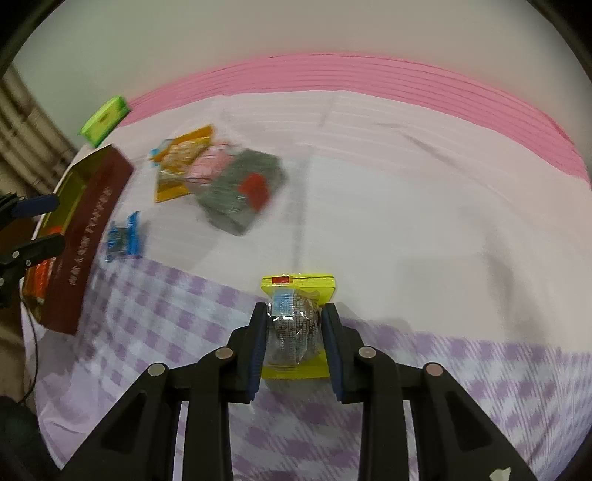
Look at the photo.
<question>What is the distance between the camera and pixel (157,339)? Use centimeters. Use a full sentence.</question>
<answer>Pixel (157,339) has a depth from the camera of 13.8 centimeters.</answer>
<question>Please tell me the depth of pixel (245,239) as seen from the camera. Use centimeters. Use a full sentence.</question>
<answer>Pixel (245,239) is at a depth of 16.2 centimeters.</answer>
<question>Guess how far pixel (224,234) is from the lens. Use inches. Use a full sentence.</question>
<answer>The z-distance from the camera to pixel (224,234) is 6.5 inches.</answer>
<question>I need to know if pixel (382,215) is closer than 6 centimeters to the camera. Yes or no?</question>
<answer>No.</answer>
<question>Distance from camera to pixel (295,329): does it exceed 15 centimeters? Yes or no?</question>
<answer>No.</answer>
